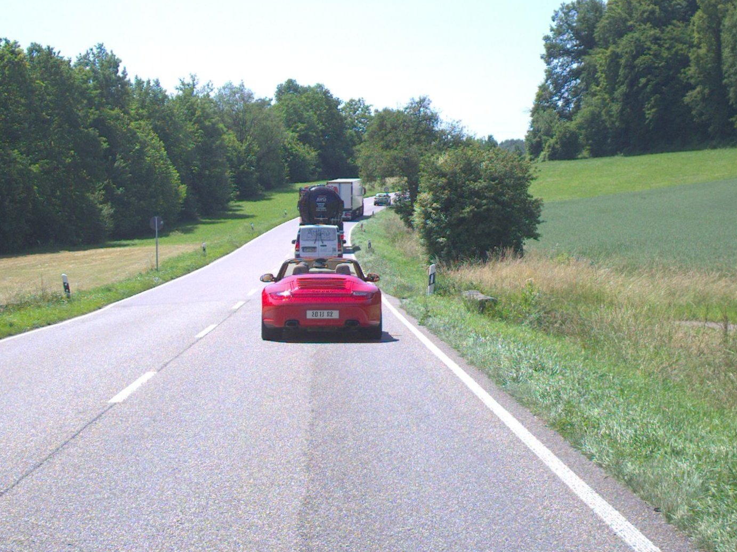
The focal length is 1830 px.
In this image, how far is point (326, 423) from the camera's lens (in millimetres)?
15811

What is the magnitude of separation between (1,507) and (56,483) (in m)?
1.11

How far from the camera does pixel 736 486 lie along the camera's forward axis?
10253 mm

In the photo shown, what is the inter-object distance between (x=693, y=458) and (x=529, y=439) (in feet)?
9.00

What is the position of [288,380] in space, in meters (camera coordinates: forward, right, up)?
(20.30, -0.90, -1.16)

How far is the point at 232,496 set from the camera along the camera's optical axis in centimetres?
1120

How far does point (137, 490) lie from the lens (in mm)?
11541

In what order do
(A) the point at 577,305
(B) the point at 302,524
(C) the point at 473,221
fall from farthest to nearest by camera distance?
1. (C) the point at 473,221
2. (A) the point at 577,305
3. (B) the point at 302,524

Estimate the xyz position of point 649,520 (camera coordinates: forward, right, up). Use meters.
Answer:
(10.39, 1.60, -1.38)

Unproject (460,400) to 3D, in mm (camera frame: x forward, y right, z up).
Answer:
(18303, 917, -1234)

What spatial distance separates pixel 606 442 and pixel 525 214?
208ft

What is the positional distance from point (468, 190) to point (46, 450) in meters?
62.3

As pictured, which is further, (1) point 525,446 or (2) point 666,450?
(1) point 525,446

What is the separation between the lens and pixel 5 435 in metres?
15.2

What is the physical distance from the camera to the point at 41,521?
33.8 feet

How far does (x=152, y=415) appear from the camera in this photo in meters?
16.6

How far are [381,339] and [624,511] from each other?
16462mm

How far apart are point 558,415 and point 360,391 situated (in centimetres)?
328

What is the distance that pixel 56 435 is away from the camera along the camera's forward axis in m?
15.1

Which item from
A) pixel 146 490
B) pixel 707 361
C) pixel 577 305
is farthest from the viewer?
pixel 577 305

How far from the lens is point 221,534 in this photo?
32.1ft

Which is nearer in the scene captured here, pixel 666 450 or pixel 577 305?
pixel 666 450
